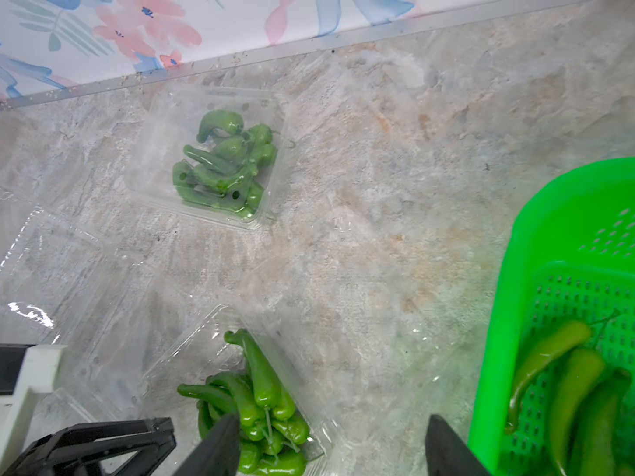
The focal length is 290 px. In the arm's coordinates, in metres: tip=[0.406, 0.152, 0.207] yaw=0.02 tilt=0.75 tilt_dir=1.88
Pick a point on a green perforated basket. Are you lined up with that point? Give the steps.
Green perforated basket: at (571, 191)
Where the gripper would land, going straight down: (395, 373)
Error right in the picture: about 0.121 m
Error up in the picture: about 0.111 m
Picture right, in the arm's axes = (cos(yaw), sin(yaw)) = (cos(0.02), sin(0.02)) = (1.000, 0.020)
Picture up, in the arm's axes = (-sin(yaw), cos(yaw)) = (-0.020, 1.000)
Move = error right * picture right + error up * picture up = 0.121 * (1.000, 0.020) + 0.111 * (-0.020, 1.000) = (0.119, 0.113) m
Target = tip + move = (0.406, 0.152) + (0.119, 0.113) = (0.525, 0.265) m
Length of the move = sqrt(0.119^2 + 0.113^2) = 0.164 m
Lined up (within 0.02 m)? 0.164 >= 0.02, so no
